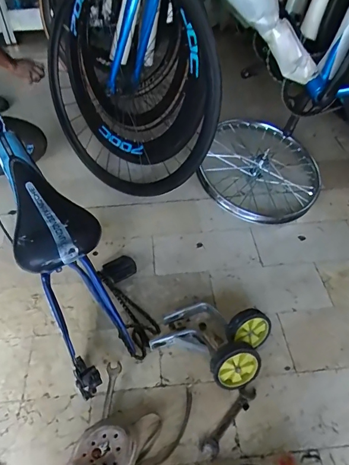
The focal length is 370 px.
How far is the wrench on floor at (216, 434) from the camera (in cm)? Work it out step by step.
Opposite edges: (249, 386), (204, 454)
True size ≈ 16.7 cm
Size in pixels = √((249 − 204)² + (454 − 386)²) = 82 px
Depth = focal length × true size ÷ size in pixels = 370 × 16.7 ÷ 82 = 75.4 cm
